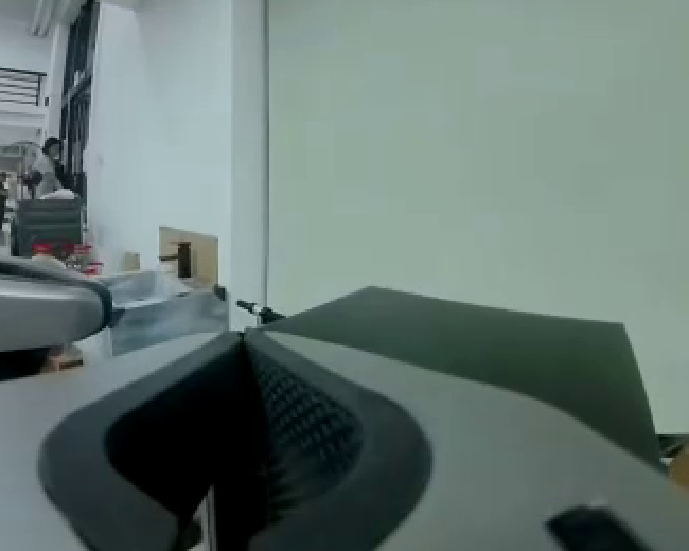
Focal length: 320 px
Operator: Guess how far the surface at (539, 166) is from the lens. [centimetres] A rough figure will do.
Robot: Around 87 cm
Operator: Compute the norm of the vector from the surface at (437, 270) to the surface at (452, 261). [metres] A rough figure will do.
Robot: Around 0.06 m
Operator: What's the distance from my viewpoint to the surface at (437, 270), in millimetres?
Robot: Around 1110 mm
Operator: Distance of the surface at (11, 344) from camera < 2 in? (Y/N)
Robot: N
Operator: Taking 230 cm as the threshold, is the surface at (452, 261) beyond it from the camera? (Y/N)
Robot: N
